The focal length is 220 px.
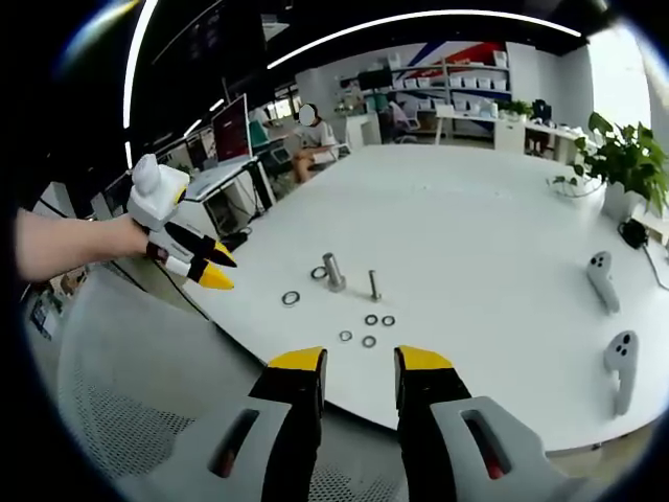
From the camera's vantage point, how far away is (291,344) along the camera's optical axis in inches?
12.05

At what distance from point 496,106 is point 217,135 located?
323.2cm

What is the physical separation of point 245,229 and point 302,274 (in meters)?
0.359

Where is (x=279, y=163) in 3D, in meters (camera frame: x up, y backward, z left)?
(1.487, -3.392, 1.207)

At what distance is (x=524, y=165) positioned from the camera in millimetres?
683

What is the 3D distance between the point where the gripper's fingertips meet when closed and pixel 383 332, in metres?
0.180

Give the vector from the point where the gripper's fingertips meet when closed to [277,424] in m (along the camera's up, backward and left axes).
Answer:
(0.004, 0.079, 0.033)

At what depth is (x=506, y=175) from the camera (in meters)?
0.623

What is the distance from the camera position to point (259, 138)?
1998mm

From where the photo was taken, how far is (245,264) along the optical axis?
50.2cm

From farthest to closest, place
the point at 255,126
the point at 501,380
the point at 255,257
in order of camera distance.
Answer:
the point at 255,126 → the point at 255,257 → the point at 501,380

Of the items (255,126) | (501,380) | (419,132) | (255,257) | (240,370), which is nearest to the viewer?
(501,380)

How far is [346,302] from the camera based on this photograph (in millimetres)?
353

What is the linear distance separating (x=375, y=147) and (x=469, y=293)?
1.074 m

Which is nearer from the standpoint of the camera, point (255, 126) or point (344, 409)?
point (344, 409)

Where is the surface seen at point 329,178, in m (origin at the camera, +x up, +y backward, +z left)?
(0.299, -0.865, 0.087)

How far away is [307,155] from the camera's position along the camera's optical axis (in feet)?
7.867

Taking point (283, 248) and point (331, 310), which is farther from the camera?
point (283, 248)

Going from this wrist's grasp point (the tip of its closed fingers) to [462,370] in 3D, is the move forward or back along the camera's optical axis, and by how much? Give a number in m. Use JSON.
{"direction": "forward", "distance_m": 0.093}

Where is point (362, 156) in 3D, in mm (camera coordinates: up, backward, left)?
(487, -1058, -56)

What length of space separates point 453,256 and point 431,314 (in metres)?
0.135

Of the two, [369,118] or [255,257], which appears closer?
[255,257]

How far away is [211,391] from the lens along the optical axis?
24.0 centimetres

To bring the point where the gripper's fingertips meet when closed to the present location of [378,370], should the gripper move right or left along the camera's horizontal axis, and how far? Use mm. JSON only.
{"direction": "right", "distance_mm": 24}

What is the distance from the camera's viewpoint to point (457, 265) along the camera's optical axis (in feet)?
1.183

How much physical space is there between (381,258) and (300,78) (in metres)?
5.903

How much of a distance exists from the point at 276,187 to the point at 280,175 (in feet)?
1.245
